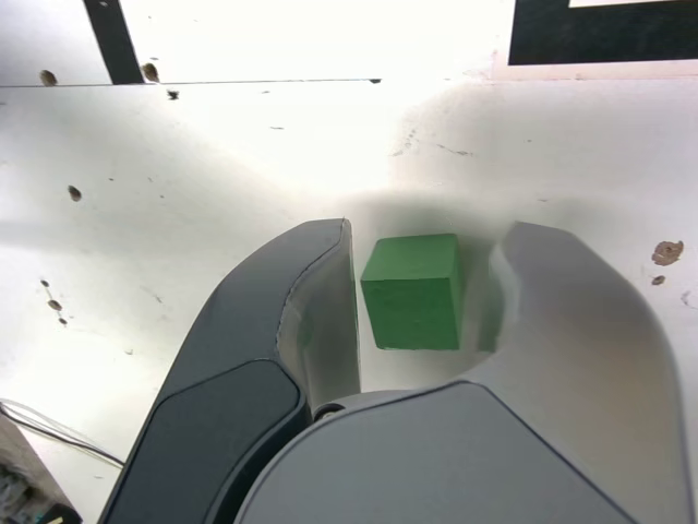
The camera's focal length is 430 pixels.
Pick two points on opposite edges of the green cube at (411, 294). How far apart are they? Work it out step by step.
Real span ≈ 5.3 cm
Edge pixels: (411, 237), (411, 348)
Span in the image = 348 - 237 = 111 px
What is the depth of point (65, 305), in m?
0.324
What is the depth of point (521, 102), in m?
0.169
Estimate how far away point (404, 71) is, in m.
0.174
